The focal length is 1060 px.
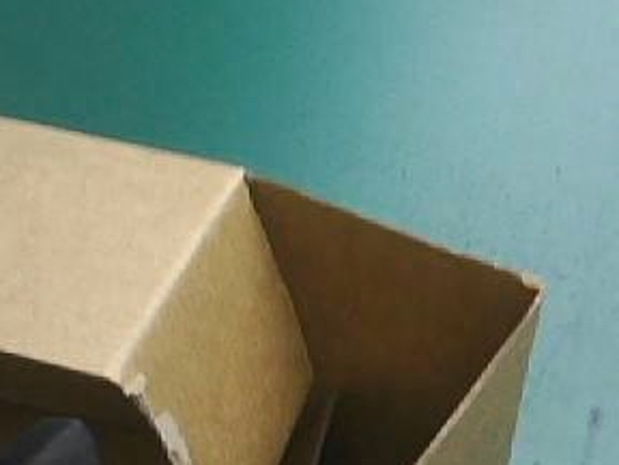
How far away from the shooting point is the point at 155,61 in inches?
25.07

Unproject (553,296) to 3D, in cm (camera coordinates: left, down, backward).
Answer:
(-12.3, 3.2, -52.8)

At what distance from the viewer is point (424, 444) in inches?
16.69

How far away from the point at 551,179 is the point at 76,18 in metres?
0.30

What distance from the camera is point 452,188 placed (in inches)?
22.45

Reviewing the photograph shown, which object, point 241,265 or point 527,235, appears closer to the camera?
point 241,265

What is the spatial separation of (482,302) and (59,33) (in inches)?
16.02

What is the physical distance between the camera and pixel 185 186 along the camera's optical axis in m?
0.33

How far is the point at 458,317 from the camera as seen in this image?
345 mm

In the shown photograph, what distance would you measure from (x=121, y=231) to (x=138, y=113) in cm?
30.3

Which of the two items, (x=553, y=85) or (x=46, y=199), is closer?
(x=46, y=199)

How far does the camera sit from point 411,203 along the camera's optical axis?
0.57 metres

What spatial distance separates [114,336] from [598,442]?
0.27m

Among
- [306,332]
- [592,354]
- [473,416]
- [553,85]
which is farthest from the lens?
[553,85]

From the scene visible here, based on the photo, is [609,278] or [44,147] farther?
[609,278]

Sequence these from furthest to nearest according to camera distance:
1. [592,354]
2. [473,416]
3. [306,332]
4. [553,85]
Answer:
[553,85]
[592,354]
[306,332]
[473,416]

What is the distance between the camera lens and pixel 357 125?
60.0 centimetres

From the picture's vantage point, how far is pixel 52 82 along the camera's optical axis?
2.067 ft

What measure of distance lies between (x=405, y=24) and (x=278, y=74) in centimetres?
8.6

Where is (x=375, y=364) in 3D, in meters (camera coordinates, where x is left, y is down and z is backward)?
(-0.025, 0.050, -0.400)

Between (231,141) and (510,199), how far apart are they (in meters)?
0.16

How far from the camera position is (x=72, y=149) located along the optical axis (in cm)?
34.3

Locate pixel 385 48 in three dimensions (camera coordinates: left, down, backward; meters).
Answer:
(-0.046, -0.110, -0.633)
